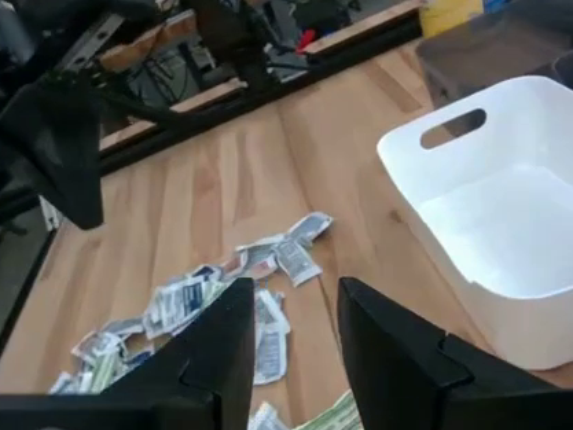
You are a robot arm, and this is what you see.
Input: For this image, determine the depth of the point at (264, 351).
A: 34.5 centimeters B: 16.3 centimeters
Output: A
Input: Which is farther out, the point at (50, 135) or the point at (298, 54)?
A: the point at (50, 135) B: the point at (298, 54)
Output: B
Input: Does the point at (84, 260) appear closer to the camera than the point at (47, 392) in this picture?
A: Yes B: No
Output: B
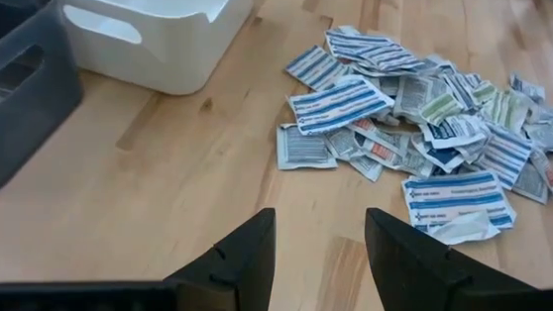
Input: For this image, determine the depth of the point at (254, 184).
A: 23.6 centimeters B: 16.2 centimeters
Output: A
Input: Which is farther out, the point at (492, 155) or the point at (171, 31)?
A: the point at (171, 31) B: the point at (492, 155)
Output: B
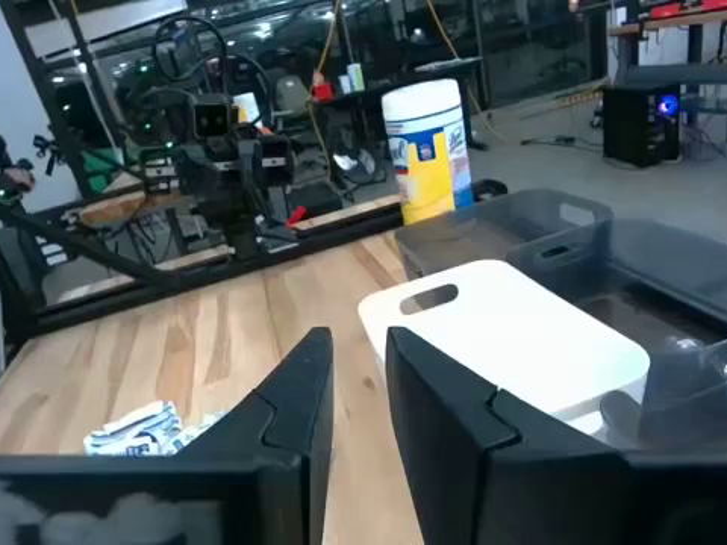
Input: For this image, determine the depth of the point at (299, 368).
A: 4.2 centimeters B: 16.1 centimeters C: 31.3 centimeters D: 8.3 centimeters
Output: D
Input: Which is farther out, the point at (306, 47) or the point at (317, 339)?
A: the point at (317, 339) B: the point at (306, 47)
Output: B
